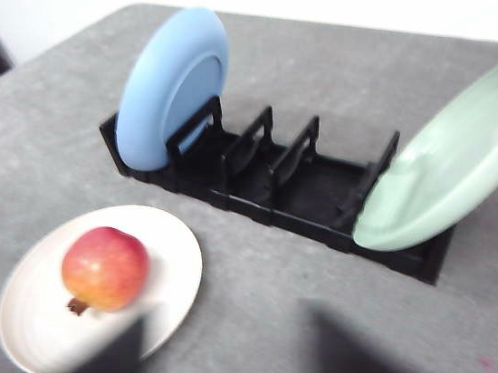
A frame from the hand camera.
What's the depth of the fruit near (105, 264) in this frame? Close to 36.7 centimetres.
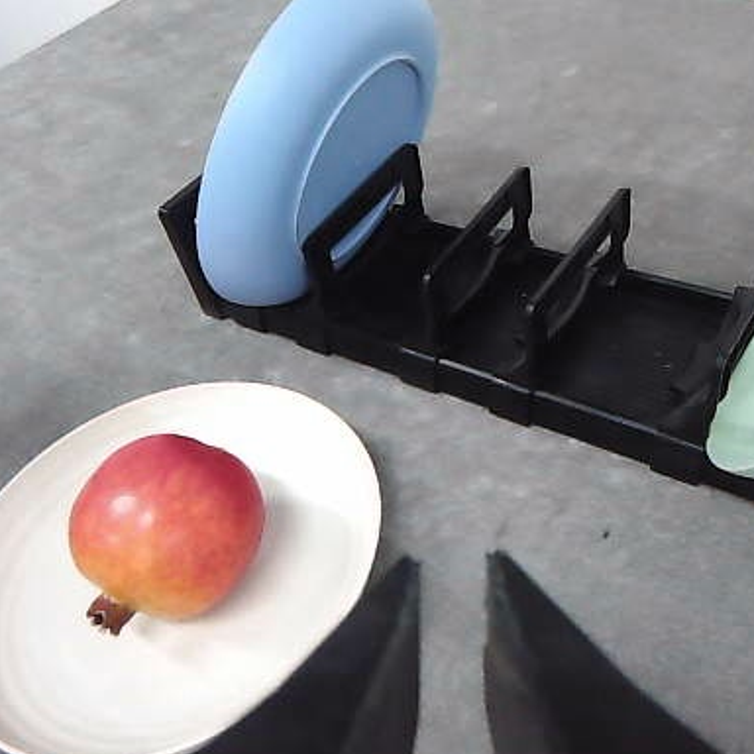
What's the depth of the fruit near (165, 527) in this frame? Close to 36.4 centimetres.
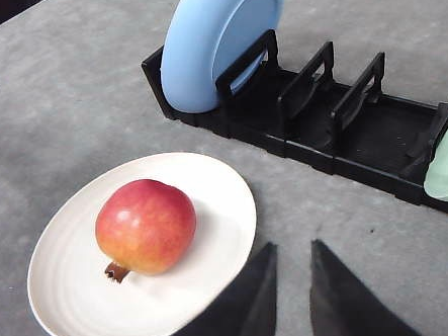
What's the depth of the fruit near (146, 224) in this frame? Close to 36.5 centimetres.
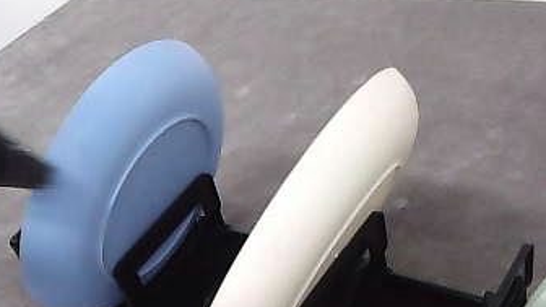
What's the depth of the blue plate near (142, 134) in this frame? Close to 43.4 centimetres.
